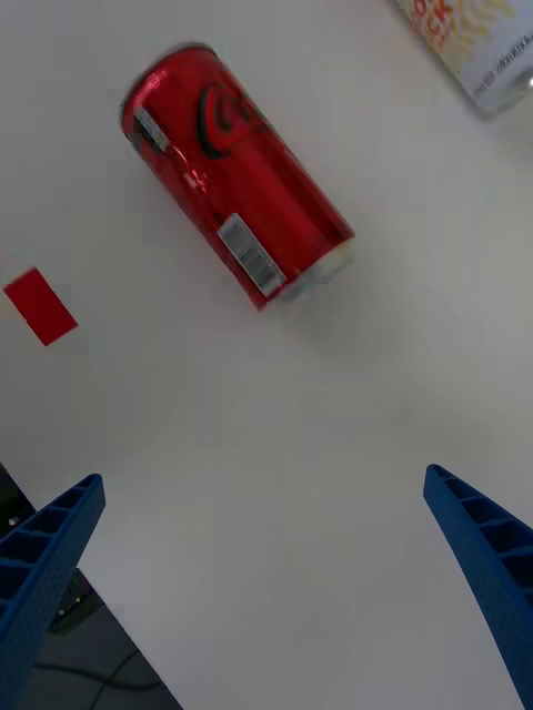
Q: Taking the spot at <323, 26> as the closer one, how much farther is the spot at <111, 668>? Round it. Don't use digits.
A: Seventy-nine centimetres
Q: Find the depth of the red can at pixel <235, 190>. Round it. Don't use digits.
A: Sixteen centimetres
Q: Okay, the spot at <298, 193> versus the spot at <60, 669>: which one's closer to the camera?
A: The spot at <298, 193>
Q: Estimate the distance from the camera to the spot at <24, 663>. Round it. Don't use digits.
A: Nine centimetres
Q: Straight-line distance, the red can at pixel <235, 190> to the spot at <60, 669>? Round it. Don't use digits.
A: One hundred twenty-five centimetres
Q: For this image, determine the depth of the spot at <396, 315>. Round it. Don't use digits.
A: Twenty-two centimetres
